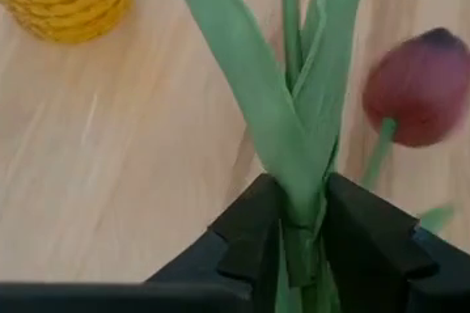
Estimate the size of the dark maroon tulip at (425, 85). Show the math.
Real size ~ 3.4 cm
Edge pixels: (393, 119), (466, 45)
Apparent size = sqrt((466 - 393)**2 + (119 - 45)**2) = 104 px
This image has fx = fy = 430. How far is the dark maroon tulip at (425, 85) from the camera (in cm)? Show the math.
Depth = focal length * real size / apparent size = 430 * 3.4 / 104 = 14.1 cm
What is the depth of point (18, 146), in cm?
18.2
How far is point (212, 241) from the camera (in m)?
0.069
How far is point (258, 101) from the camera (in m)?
0.109
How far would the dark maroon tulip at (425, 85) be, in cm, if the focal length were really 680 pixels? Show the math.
Depth = focal length * real size / apparent size = 680 * 3.4 / 104 = 22.2 cm
